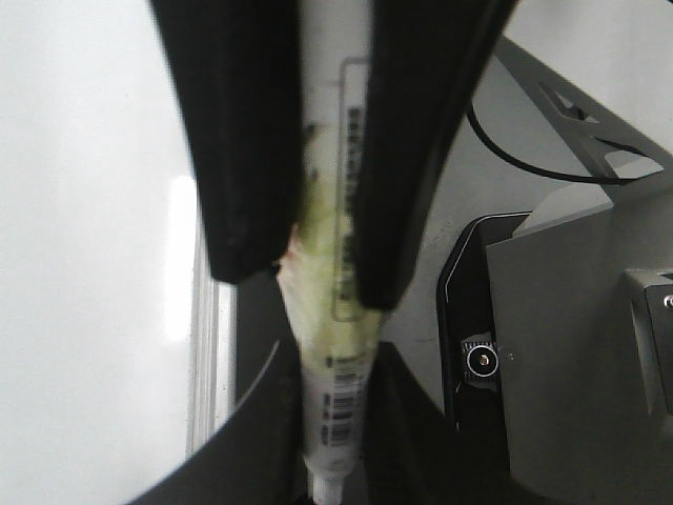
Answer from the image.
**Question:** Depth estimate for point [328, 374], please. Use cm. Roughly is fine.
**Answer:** About 9 cm.

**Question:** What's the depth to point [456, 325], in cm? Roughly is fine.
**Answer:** About 93 cm.

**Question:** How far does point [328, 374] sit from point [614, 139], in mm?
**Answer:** About 401 mm.

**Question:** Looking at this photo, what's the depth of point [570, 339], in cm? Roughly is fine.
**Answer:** About 62 cm.

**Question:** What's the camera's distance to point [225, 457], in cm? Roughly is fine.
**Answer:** About 7 cm.

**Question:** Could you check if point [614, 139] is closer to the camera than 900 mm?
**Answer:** Yes.

